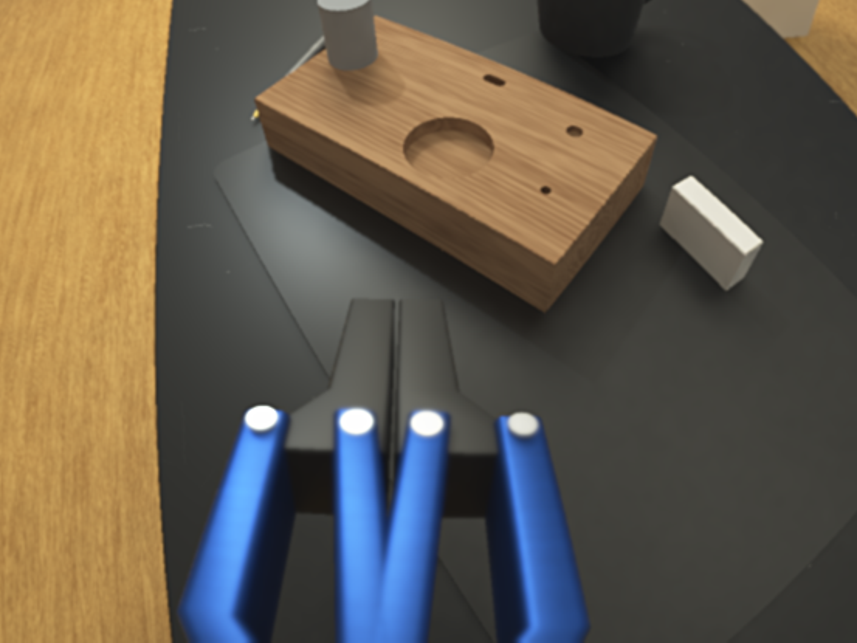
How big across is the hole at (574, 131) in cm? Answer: 1.0cm
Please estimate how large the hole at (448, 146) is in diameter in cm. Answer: 4.9cm
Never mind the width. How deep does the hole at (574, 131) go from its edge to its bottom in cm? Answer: 0.4cm
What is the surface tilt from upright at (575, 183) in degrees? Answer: 90°
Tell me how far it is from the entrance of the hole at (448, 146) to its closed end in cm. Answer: 1.0cm
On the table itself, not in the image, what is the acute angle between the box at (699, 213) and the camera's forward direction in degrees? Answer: 29°
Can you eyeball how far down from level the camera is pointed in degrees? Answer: 58°
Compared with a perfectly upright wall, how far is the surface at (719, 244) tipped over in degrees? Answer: 1°
